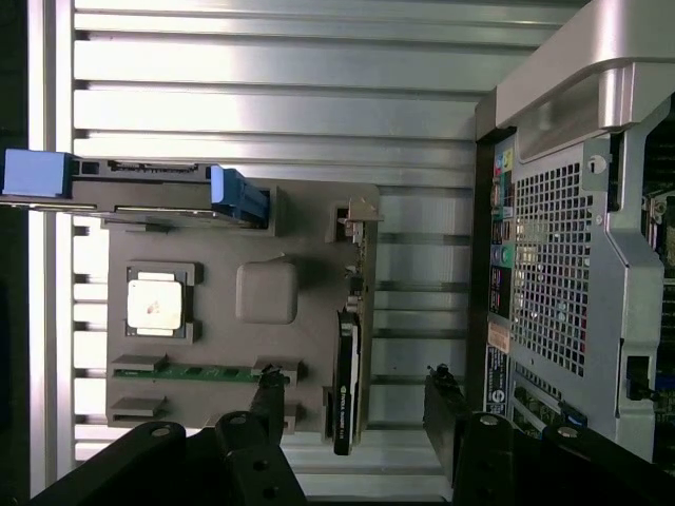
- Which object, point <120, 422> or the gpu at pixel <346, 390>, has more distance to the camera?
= point <120, 422>
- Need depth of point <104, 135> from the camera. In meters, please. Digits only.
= 0.343
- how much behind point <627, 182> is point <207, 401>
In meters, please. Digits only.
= 0.150
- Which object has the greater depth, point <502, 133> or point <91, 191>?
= point <502, 133>
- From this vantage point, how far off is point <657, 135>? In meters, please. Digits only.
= 0.323
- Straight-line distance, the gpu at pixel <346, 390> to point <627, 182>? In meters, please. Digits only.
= 0.193
